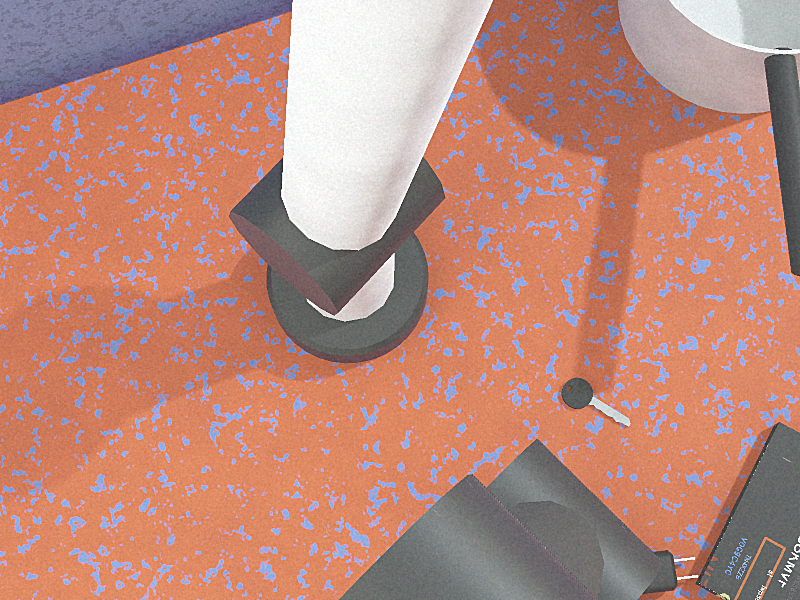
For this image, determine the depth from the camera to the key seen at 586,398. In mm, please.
I'd say 969 mm.
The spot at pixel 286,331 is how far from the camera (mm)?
Depth: 964 mm.
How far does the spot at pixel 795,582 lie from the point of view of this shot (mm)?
924 mm from the camera.
